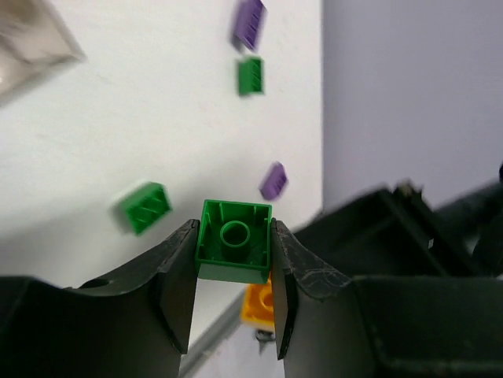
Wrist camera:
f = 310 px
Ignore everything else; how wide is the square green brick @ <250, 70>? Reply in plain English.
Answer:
Around 0.033 m, I'd say.
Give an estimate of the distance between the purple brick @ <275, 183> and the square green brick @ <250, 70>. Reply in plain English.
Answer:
They're about 0.183 m apart.
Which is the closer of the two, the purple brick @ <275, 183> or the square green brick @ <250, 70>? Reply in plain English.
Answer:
The closer one is the square green brick.
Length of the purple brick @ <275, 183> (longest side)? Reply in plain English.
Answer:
It measures roughly 0.061 m.
